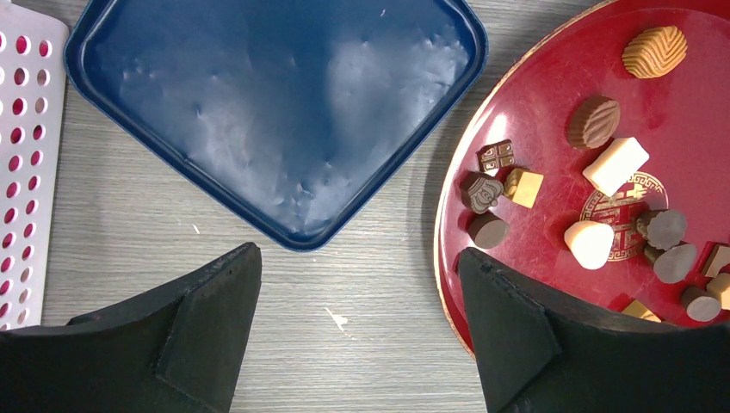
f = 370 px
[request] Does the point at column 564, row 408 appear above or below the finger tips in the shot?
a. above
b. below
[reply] b
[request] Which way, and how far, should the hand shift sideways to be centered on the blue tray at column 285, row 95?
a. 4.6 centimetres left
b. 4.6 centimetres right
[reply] a
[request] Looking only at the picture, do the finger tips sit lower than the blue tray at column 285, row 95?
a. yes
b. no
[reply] a
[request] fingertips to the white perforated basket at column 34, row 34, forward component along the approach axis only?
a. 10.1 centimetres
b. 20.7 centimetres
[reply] a
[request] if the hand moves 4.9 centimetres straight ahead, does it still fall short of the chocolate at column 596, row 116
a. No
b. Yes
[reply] b
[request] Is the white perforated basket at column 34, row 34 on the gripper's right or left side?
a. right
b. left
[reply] b
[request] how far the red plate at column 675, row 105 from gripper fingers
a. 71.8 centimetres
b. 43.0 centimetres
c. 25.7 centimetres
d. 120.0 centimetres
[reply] c
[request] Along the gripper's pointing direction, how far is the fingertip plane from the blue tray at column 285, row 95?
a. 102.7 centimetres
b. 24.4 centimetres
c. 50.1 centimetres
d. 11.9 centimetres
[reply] d
